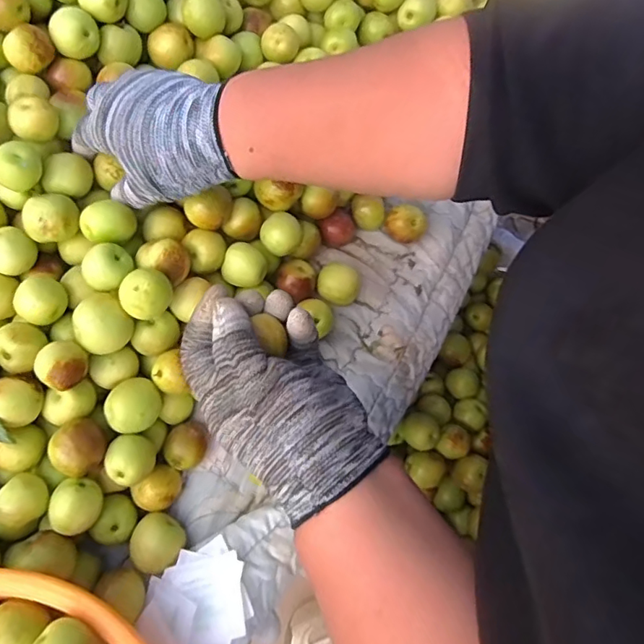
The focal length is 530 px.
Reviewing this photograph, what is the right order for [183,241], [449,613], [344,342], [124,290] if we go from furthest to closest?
[344,342] > [183,241] > [124,290] > [449,613]

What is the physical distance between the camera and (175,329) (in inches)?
15.70

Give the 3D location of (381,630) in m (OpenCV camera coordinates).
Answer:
(0.026, 0.142, 0.264)

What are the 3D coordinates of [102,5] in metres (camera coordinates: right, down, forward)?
(-0.176, -0.253, 0.388)

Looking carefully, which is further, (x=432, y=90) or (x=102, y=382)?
(x=102, y=382)

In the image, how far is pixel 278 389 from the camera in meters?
0.29

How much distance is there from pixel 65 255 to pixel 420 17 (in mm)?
399

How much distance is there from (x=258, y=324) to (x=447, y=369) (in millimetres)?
371

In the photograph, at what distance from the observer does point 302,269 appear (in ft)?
1.47

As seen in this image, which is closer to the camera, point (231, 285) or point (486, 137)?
point (486, 137)

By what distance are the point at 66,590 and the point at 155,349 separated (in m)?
0.16

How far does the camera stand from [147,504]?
39.4 cm

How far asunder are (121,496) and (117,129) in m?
0.27

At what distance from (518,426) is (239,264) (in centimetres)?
24.0

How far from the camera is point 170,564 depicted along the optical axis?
0.39m

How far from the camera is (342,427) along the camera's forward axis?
0.30m

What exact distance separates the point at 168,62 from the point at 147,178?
6.39 inches

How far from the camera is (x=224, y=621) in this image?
366mm

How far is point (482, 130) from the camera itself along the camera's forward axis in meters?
0.28

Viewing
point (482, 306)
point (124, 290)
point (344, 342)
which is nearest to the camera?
point (124, 290)

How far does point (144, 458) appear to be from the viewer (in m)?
0.39

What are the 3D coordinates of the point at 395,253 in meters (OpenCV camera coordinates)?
(0.067, -0.066, 0.495)

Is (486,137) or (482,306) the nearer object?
(486,137)
